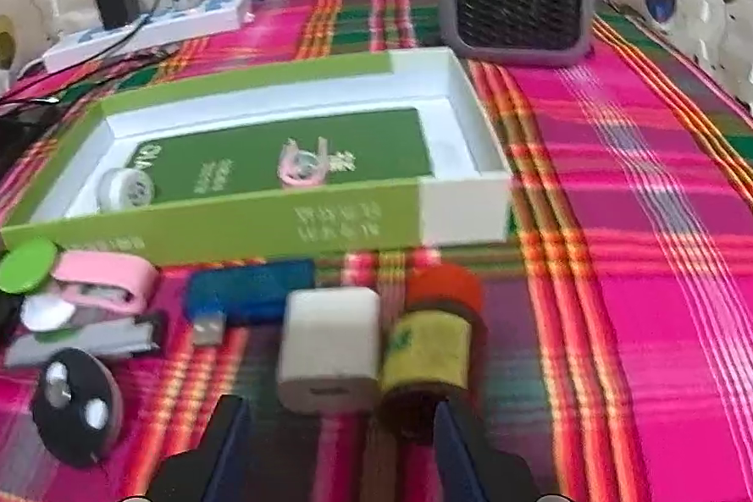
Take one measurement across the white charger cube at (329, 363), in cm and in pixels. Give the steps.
Physical span ≈ 4.4 cm
Edges: (329, 288), (329, 413)
Span in pixels = 413 − 288 = 125 px
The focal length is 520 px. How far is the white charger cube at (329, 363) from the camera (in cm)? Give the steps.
Distance from the camera = focal length × physical span / span in pixels = 520 × 4.4 / 125 = 18.3 cm
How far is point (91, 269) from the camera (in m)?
0.207
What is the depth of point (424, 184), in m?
0.199
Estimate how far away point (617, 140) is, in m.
0.273
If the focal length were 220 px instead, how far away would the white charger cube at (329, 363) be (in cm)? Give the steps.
Distance from the camera = focal length × physical span / span in pixels = 220 × 4.4 / 125 = 7.7 cm
